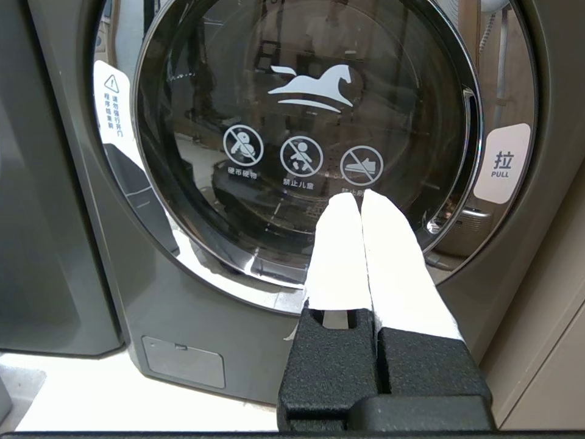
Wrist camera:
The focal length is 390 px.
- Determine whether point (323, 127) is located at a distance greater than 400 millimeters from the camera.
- Yes
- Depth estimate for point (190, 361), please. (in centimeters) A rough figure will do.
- The depth is 78 centimeters.
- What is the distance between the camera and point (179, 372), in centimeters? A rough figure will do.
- Roughly 81 centimeters.
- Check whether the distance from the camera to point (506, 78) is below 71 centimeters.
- Yes
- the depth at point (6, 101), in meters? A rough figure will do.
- Its depth is about 0.57 meters.
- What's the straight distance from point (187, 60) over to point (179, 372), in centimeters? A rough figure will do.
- It's about 61 centimeters.
